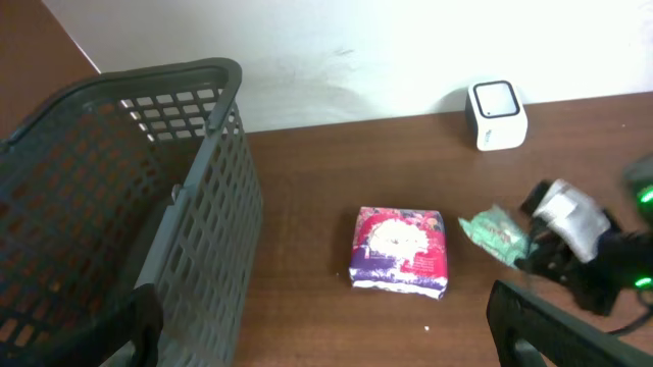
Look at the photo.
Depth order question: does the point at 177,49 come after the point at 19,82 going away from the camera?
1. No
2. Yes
2
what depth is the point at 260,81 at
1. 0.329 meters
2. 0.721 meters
2
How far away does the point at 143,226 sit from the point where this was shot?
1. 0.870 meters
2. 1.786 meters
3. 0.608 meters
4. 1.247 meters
3
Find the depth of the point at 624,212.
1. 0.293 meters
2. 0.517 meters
2
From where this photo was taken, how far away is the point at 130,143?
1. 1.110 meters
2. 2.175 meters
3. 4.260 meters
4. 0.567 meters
4
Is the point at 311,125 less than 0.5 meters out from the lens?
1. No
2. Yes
1
